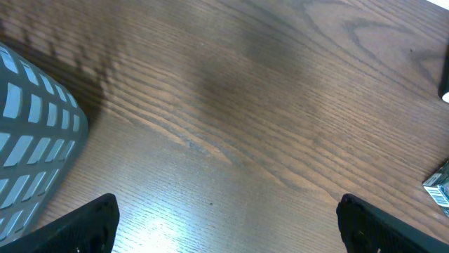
Prompt: Would a 4 cm advance of the TCP along its approach vector fall short of the grey basket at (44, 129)? Reply YES or NO.
Response: YES

Prompt: Is the grey basket left or right of the gripper, and by how much in cm? Round it.
Response: left: 15

